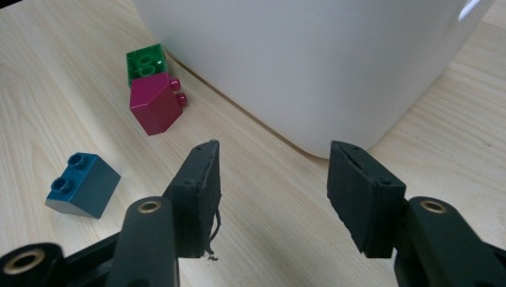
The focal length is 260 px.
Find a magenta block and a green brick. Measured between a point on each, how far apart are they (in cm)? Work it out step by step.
Magenta block: at (156, 104), depth ≈ 18.5 cm
Green brick: at (146, 63), depth ≈ 22.0 cm
Difference in the image plane ≈ 4.6 cm
Depth difference = 22.0 - 18.5 = 3.5 cm
Straight-line distance = sqrt(difference in the image plane^2 + depth difference^2) = sqrt(4.6^2 + 3.5^2) = 5.8 cm
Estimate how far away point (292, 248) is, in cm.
14.4
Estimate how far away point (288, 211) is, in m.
0.16
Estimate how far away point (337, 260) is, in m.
0.14
